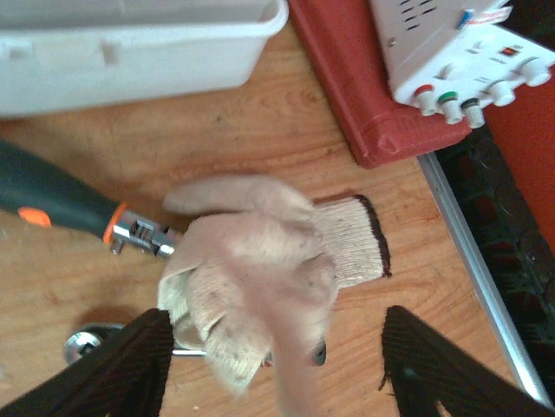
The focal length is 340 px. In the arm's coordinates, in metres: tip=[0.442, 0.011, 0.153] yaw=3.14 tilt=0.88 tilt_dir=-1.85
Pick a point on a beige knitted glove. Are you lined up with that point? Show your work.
Beige knitted glove: at (255, 274)
Going straight down, the gripper lands at: (226, 328)
Gap right in the image ~ 0.020 m
Gap up in the image ~ 0.033 m
Image right, in the arm's axes = (cos(yaw), sin(yaw)) = (cos(3.14), sin(3.14)) = (-1.000, 0.002)
Image up, in the arm's axes = (-sin(yaw), cos(yaw)) = (-0.002, -1.000)
Move = gap right * image right + gap up * image up = 0.020 * (-1.000, 0.002) + 0.033 * (-0.002, -1.000) = (-0.020, -0.033) m
Goal = tip + move = (0.442, 0.011) + (-0.020, -0.033) = (0.422, -0.022) m
Length of the move = sqrt((-0.020)**2 + (-0.033)**2) = 0.039 m
Lined up (within 0.02 m)? 0.039 >= 0.02, so no
